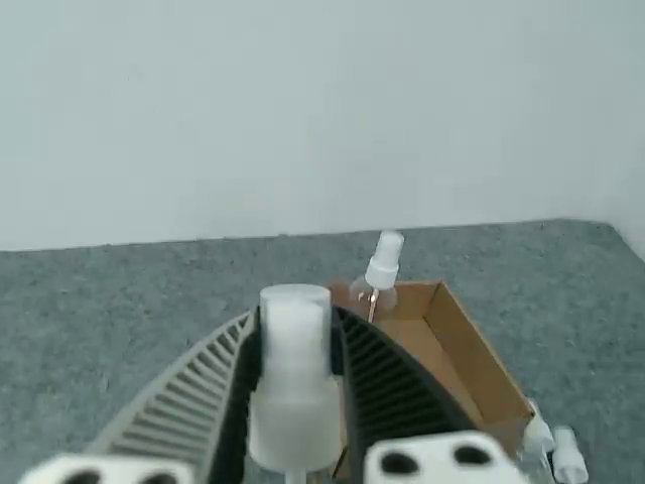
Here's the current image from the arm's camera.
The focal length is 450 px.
Q: Is the spot at (x=579, y=208) nearer the camera than the pale wall at (x=303, y=112) is?
A: nope
Q: Does the gap between the lens and the spot at (x=170, y=289) exceed 100 centimetres?
A: nope
Q: Let me check the distance from the spot at (x=170, y=289) to the pale wall at (x=303, y=112).
A: 27.7 centimetres
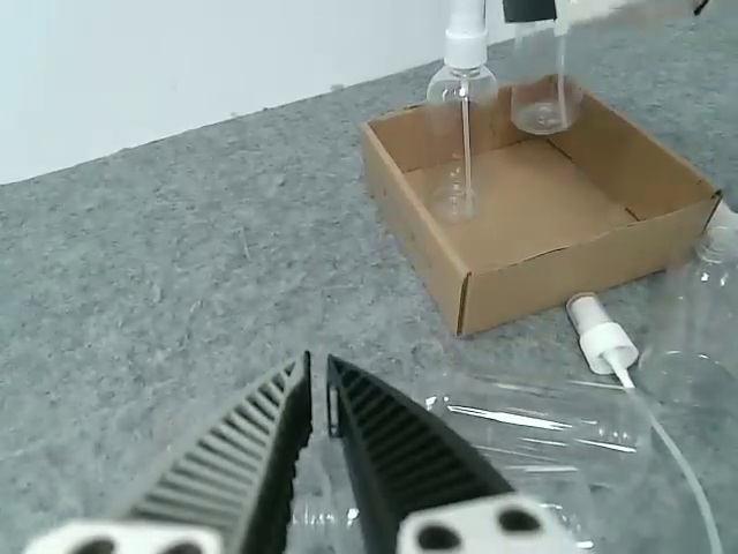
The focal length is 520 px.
Q: Is the box at (x=554, y=271) nearer the camera than the spot at (x=654, y=488) is?
A: nope
Q: Does the gap between the lens and the spot at (x=62, y=284) exceed 90 centimetres?
A: nope
Q: Let me check the distance from the spot at (x=654, y=488) to the box at (x=554, y=271).
A: 13.0 centimetres
